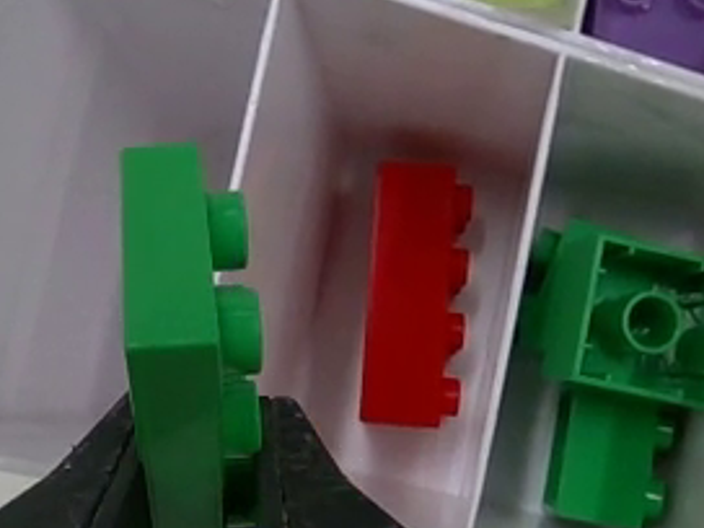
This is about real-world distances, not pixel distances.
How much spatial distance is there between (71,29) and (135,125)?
4.7 cm

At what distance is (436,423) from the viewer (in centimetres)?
24.1

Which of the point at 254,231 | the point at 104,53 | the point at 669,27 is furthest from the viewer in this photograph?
the point at 669,27

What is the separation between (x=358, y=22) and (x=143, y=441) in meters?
0.110

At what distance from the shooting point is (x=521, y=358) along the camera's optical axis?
0.251 m

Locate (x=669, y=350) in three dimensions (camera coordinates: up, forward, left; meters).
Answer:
(-0.018, 0.220, -0.066)

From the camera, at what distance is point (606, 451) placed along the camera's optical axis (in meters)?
0.230

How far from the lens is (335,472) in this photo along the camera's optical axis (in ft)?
0.360

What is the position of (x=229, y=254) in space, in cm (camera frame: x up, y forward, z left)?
(0.1, 11.6, 1.4)

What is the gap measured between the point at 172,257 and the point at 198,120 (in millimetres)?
163

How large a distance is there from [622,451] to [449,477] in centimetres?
5.1

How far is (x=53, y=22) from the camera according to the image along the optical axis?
0.620ft

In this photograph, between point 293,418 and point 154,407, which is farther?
point 293,418

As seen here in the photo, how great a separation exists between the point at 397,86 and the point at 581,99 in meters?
0.039

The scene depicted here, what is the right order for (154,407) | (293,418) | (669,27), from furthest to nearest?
1. (669,27)
2. (293,418)
3. (154,407)

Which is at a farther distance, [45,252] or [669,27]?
[669,27]

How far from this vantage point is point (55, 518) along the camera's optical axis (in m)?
0.093

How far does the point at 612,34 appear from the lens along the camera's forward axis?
0.247 metres

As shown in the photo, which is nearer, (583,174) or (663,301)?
(663,301)

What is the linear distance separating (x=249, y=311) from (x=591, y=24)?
165 mm

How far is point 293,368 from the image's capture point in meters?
0.266

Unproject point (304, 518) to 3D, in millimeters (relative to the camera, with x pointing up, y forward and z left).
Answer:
(-24, 94, 5)

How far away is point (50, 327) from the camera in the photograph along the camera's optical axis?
0.211m
